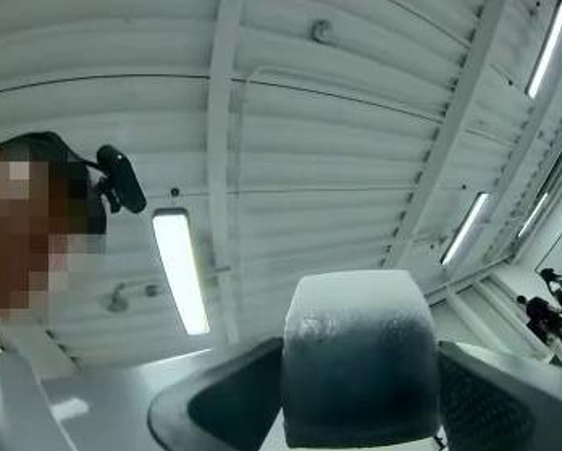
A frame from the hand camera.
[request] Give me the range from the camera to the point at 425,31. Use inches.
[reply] 53.5in
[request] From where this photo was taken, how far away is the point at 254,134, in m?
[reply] 1.640m
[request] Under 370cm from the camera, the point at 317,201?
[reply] yes
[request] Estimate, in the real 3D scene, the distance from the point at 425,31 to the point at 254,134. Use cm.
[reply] 153.5cm
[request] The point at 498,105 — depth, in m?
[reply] 1.924m
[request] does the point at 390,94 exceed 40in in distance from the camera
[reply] yes
